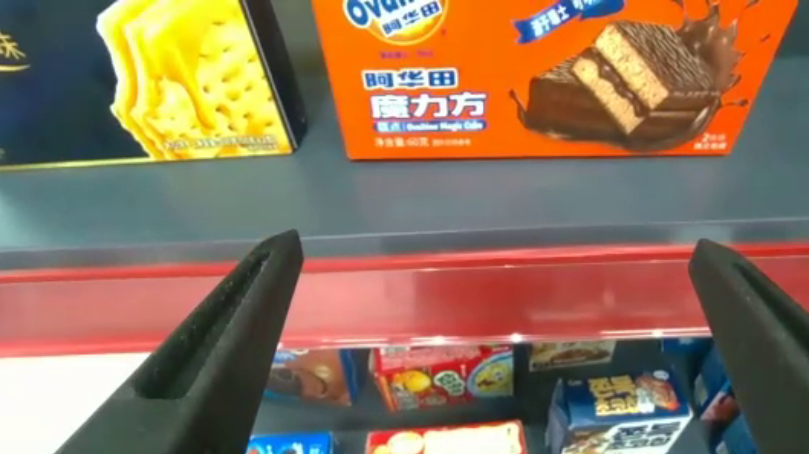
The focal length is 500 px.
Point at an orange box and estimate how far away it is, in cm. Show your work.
Location: (471, 78)
Edges: (331, 79), (762, 79)
Span in the image = 762 - 331 = 431 px
Physical span ≈ 17.6 cm
Distance = focal length * physical span / span in the image = 500 * 17.6 / 431 = 20.4 cm
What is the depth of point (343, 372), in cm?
53.1
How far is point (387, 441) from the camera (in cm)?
46.0
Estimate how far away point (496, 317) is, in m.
0.204
